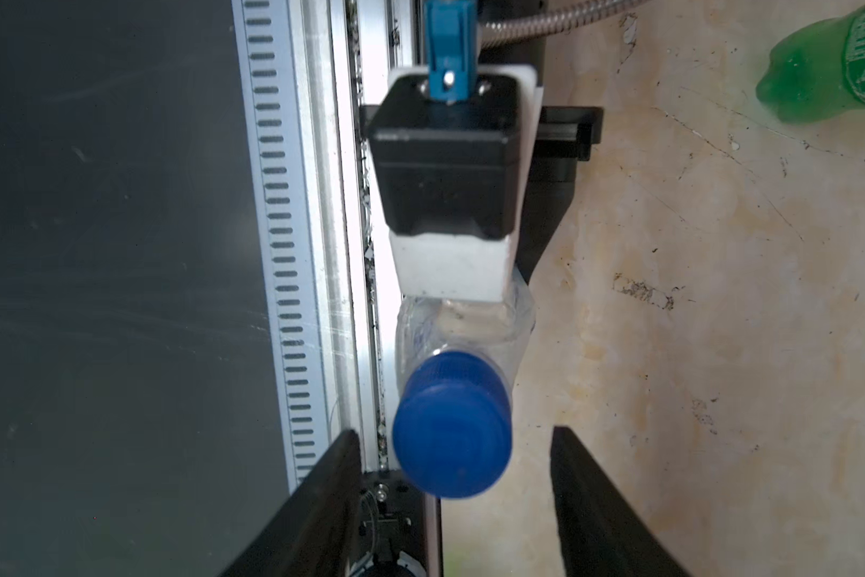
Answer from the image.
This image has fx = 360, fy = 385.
Prompt: Reading the photo row by row from the top, which of the green bottle located at (819, 77) or the blue cap located at (450, 428) would you reach first?
Response: the green bottle

Prompt: After a 180-degree roll of the camera about its lens axis, is the green bottle located at (819, 77) pictured to the right or left of the blue cap located at (450, 428)?
Response: left

Prompt: Would a leftward swipe starting at the green bottle located at (819, 77), as seen by the camera, head toward the blue cap located at (450, 428)?
Response: yes

